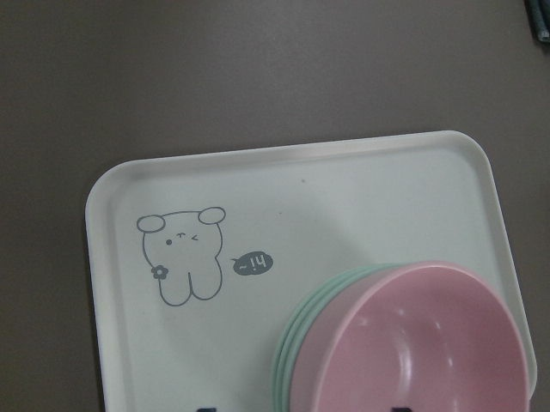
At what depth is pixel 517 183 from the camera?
34.6 centimetres

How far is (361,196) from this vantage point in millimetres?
311

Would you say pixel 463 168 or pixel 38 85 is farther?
pixel 463 168

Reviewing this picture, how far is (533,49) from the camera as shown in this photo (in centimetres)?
37.7

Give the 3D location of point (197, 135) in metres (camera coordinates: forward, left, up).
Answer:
(0.290, 0.057, 0.053)

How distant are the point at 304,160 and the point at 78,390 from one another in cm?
21.5

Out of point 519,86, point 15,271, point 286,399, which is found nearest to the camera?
point 286,399

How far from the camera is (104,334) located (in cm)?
25.3

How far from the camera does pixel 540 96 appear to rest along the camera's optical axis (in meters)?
0.37

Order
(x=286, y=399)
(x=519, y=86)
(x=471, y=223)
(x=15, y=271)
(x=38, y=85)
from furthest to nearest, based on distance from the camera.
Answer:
1. (x=519, y=86)
2. (x=471, y=223)
3. (x=38, y=85)
4. (x=15, y=271)
5. (x=286, y=399)

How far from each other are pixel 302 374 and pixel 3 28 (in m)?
0.30

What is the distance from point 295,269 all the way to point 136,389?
13.0cm

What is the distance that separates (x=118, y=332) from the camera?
0.839 ft

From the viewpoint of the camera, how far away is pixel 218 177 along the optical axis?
0.29 m

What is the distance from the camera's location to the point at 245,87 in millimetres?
305

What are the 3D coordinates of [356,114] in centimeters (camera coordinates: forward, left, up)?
(32.2, -6.5, 7.6)

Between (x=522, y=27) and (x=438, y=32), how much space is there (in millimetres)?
95

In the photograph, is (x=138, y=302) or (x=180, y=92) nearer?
(x=138, y=302)

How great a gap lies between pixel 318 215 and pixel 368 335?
92 millimetres

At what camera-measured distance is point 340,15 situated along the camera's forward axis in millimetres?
335

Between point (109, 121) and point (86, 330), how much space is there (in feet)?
0.46

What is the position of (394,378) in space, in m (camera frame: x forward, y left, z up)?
(0.276, -0.082, -0.117)

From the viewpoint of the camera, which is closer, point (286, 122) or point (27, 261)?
point (27, 261)
